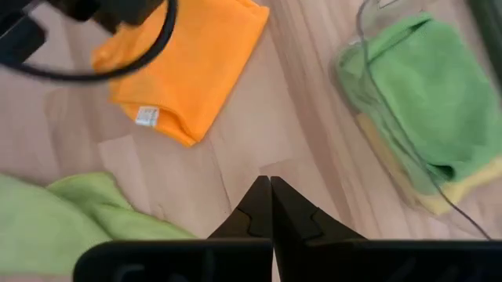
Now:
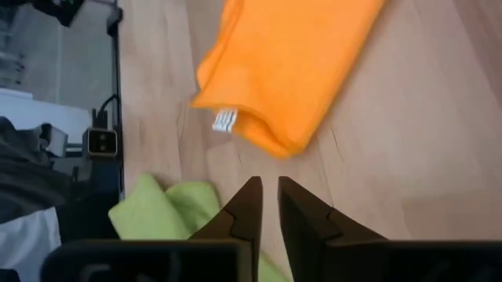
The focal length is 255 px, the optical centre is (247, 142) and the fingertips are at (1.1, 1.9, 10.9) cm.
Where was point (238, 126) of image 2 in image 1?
[158, 121]
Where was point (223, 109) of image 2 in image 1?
[144, 107]
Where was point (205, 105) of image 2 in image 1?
[125, 102]
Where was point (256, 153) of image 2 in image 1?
[161, 143]
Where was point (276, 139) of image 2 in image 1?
[185, 131]
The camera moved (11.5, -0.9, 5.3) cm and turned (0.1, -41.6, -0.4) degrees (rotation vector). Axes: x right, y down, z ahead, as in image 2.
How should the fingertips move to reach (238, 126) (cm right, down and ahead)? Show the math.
Match in image 1: (158, 121)
Lens distortion: small
With the camera's turn undone = (158, 121) rotated by (-0.1, 41.6, 0.4) degrees = (352, 121)
Shift in x = 352 - 238 = 114 px
Pixels from centre = 352 - 247 = 105 px
Depth = (focal length · move right - pixels from centre · move ahead) / shift = (255 · 11.5 - 105 · 5.3) / 114 = (2932.5 - 556.5) / 114 = 2376 / 114 = 20.8 cm
Right of the camera = (x - centre x) · depth / focal length = (238 - 247) · 20.8 / 255 = -0.7 cm
Down from the camera = (y - centre y) · depth / focal length = (126 - 142) · 20.8 / 255 = -1.3 cm
Offset = (right, down, depth) - fingertips = (-0.7, -1.3, 20.8) - (1.1, 1.9, 10.9) = (-1.8, -3.2, 9.9) cm
Between the fingers? no
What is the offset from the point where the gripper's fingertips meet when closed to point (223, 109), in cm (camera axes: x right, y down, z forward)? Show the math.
Match in image 1: (144, 107)
Lens distortion: small
With the camera's turn undone = (144, 107) rotated by (-0.1, 41.6, 0.4) degrees = (338, 108)
Shift in x = 338 - 223 = 115 px
Pixels from centre = 338 - 247 = 91 px
Depth = (focal length · move right - pixels from centre · move ahead) / shift = (255 · 11.5 - 91 · 5.3) / 115 = (2932.5 - 482.3) / 115 = 2450.2 / 115 = 21.3 cm
Right of the camera = (x - centre x) · depth / focal length = (223 - 247) · 21.3 / 255 = -2.0 cm
Down from the camera = (y - centre y) · depth / focal length = (109 - 142) · 21.3 / 255 = -2.8 cm
Offset = (right, down, depth) - fingertips = (-2.0, -2.8, 21.3) - (1.1, 1.9, 10.9) = (-3.1, -4.7, 10.4) cm
Between the fingers? no
